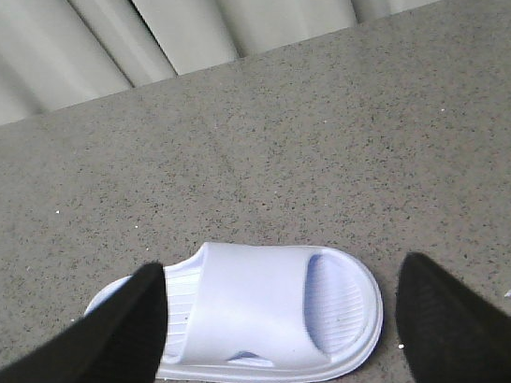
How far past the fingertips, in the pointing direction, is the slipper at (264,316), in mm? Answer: The axial distance from the jaws to the slipper at (264,316) is 149 mm.
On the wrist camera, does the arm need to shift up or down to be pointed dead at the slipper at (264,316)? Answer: In the gripper's camera frame, the direction toward the slipper at (264,316) is down.
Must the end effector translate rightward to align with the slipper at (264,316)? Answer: No.
